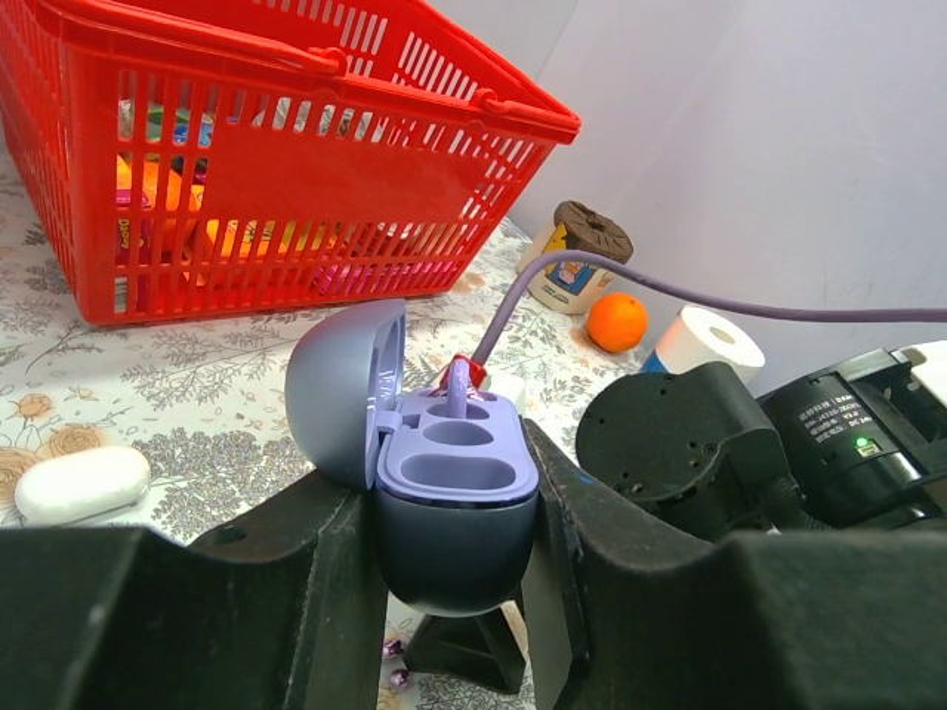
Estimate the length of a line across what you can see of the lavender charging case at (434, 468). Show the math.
Physical size ≈ 5.5 cm
Edges: (335, 314), (513, 592)
Apparent size = √((513 − 335)² + (592 − 314)²) = 330 px
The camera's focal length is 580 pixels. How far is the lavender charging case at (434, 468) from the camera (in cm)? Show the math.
Depth = focal length × physical size ÷ apparent size = 580 × 5.5 ÷ 330 = 9.7 cm
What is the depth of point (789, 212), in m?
0.714
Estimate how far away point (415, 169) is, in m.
0.486
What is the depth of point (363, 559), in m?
0.095
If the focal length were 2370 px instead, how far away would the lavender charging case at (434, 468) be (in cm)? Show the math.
Depth = focal length × physical size ÷ apparent size = 2370 × 5.5 ÷ 330 = 39.5 cm
